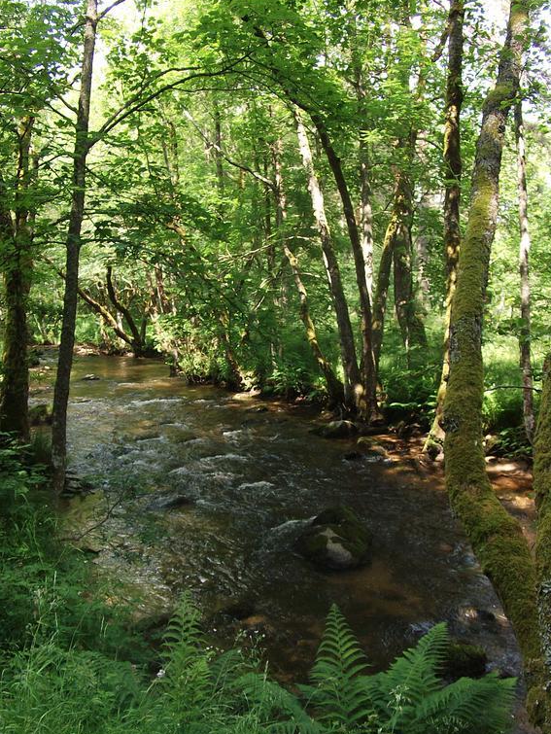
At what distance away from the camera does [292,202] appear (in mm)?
19532

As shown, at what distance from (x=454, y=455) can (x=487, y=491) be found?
10.6 inches

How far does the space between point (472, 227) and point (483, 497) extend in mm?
1853

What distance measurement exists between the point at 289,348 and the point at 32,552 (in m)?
14.4

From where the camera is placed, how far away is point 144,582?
6.92 meters

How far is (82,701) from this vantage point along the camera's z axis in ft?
9.98

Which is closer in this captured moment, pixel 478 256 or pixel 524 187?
pixel 478 256

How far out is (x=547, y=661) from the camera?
7.20 feet

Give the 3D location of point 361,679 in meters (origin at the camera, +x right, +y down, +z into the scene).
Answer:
(0.62, 2.25, 3.75)

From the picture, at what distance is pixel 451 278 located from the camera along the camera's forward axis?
38.8ft

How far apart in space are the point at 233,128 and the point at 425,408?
1087 cm

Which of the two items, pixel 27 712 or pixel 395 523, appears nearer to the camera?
pixel 27 712

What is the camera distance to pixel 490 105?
393 centimetres

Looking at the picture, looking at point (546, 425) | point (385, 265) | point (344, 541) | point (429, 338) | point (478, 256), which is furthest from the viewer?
point (429, 338)

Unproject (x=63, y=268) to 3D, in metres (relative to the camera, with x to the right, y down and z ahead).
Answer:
(-5.53, -2.55, 13.98)

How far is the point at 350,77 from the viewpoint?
583 inches

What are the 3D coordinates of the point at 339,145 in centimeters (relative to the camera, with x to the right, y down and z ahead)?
(161, -555, 1347)

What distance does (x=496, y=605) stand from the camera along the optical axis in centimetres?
668

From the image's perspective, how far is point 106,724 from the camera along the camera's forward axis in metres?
2.75

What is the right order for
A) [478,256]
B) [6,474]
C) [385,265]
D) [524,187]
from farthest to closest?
[385,265]
[524,187]
[6,474]
[478,256]

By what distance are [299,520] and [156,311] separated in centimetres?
2154

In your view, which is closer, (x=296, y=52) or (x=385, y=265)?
(x=296, y=52)

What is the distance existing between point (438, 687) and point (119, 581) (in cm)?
389
